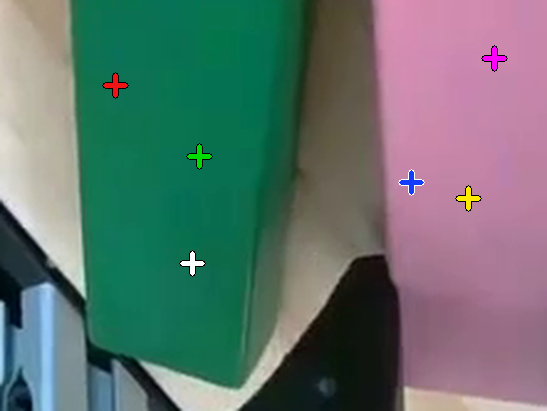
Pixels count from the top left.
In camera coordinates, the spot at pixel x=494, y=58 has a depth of eight centimetres.
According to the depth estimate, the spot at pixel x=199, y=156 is ten centimetres from the camera.
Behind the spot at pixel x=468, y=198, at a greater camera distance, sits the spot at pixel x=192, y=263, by two centimetres.
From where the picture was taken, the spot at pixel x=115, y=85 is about ten centimetres away.
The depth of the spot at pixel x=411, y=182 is nine centimetres.
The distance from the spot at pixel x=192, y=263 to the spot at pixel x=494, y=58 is five centimetres.
